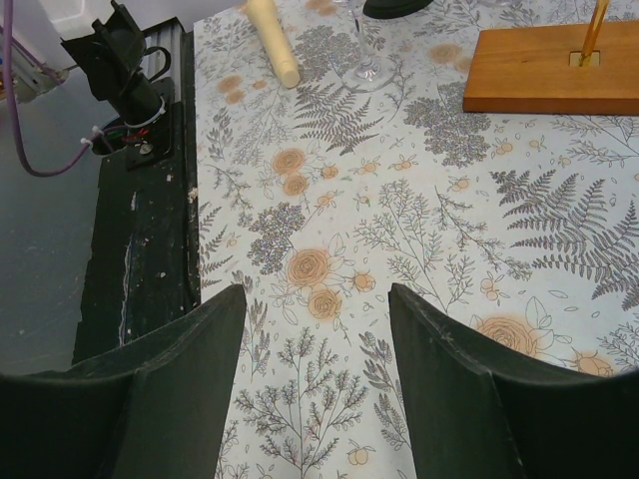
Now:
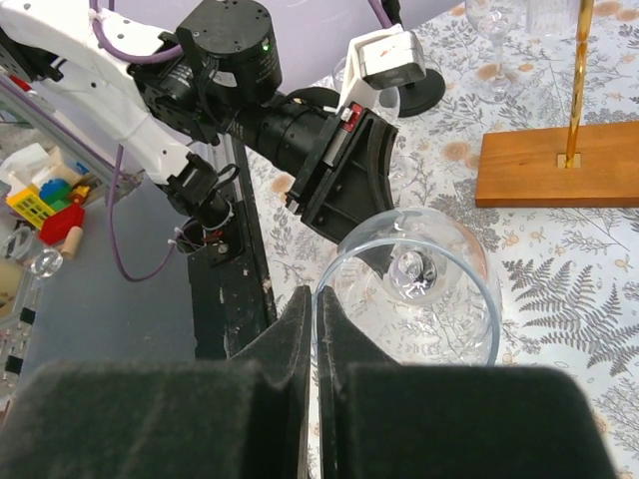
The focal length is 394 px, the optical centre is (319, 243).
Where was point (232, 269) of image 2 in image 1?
[153, 174]
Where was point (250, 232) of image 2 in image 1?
[182, 133]
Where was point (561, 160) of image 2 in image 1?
[575, 58]
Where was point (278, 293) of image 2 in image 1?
[203, 201]
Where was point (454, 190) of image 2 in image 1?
[438, 93]
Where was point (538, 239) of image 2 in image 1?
[537, 149]
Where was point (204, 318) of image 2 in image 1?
[107, 227]
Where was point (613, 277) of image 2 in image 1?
[631, 193]
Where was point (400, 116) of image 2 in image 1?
[378, 16]
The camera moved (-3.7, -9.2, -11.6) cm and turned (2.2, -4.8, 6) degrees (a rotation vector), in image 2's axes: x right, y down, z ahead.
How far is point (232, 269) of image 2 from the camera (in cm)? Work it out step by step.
In image 1: (153, 174)
Lens distortion: small
With the camera's turn undone = (153, 174) rotated by (-2.2, 4.8, -6) degrees = (186, 207)
Disparity in y = 207 − 269 = -62 px
Pixels from centre = 207 − 243 = -36 px
Depth = (focal length × move down − pixels from centre × move ahead) ÷ disparity = (394 × (-9.2) − (-36) × (-11.6)) ÷ (-62) = (-3624.8 − 417.6) ÷ (-62) = -4042.4 ÷ (-62) = 65.2 cm
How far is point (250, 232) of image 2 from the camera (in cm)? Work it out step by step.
In image 1: (182, 133)
Lens distortion: small
With the camera's turn undone = (182, 133) rotated by (-2.2, 4.8, -6) degrees = (210, 164)
Disparity in y = 164 − 232 = -68 px
Pixels from centre = 164 − 243 = -79 px
Depth = (focal length × move down − pixels from centre × move ahead) ÷ disparity = (394 × (-9.2) − (-79) × (-11.6)) ÷ (-68) = (-3624.8 − 916.4) ÷ (-68) = -4541.2 ÷ (-68) = 66.8 cm
